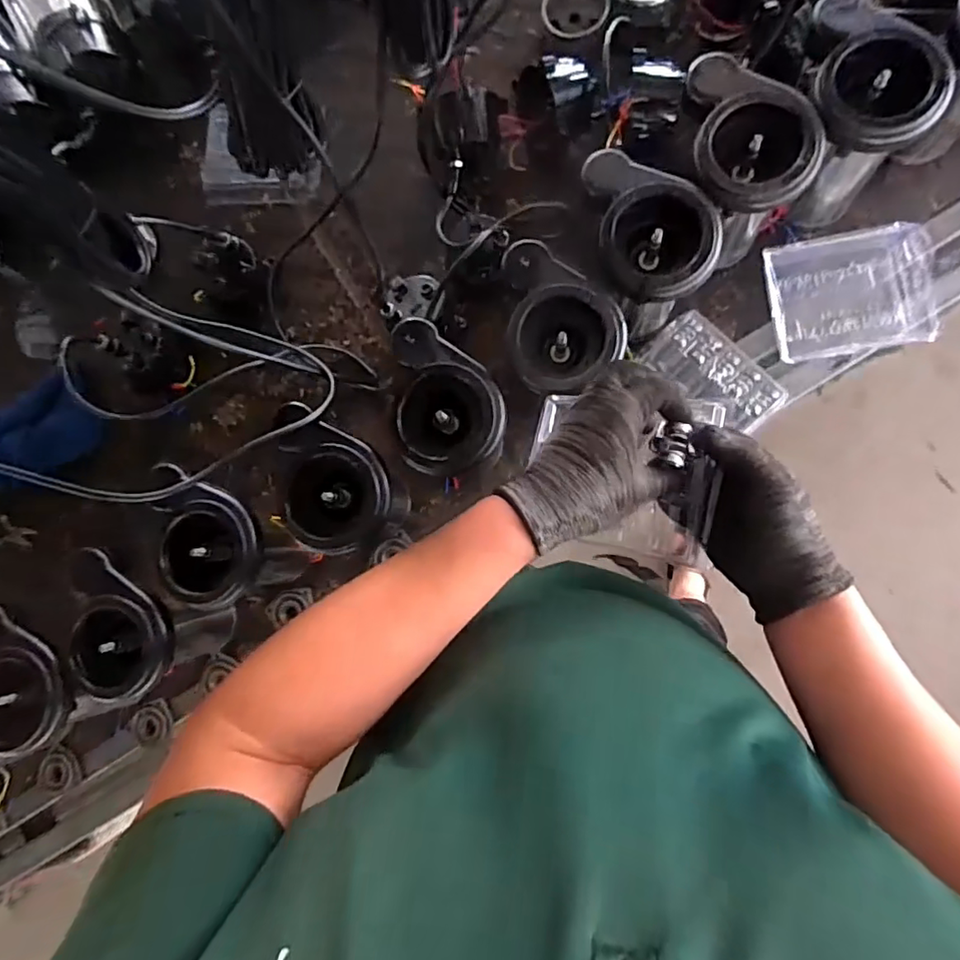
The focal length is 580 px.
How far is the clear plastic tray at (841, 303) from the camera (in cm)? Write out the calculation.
Edge pixels: (769, 306), (933, 279)
Actual span ≈ 20.5 cm
Span in the image = √((933 - 769)² + (306 - 279)²) = 166 px
Distance from the camera = focal length · actual span / span in the image = 580 · 20.5 / 166 = 71.6 cm
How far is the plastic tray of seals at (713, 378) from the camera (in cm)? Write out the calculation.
Edge pixels: (662, 329), (770, 416)
Actual span ≈ 17.3 cm
Span in the image = √((770 - 662)² + (416 - 329)²) = 139 px
Distance from the camera = focal length · actual span / span in the image = 580 · 17.3 / 139 = 72.2 cm
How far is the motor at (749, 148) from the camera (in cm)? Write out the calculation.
Edge pixels: (704, 54), (748, 254)
Actual span ≈ 22.9 cm
Span in the image = √((748 - 704)² + (254 - 54)²) = 205 px
Distance from the camera = focal length · actual span / span in the image = 580 · 22.9 / 205 = 64.8 cm
